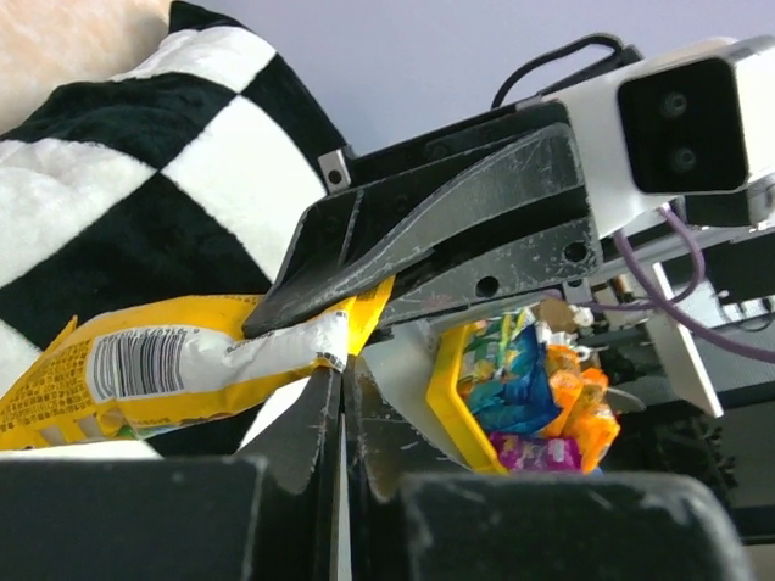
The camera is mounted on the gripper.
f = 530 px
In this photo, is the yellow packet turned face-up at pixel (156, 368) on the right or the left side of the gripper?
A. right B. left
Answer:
B. left
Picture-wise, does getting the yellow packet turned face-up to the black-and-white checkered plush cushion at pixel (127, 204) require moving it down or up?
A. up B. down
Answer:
A. up
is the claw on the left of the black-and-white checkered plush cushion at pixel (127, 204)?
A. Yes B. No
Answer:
B. No
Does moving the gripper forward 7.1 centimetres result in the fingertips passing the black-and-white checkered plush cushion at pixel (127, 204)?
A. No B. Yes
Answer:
A. No
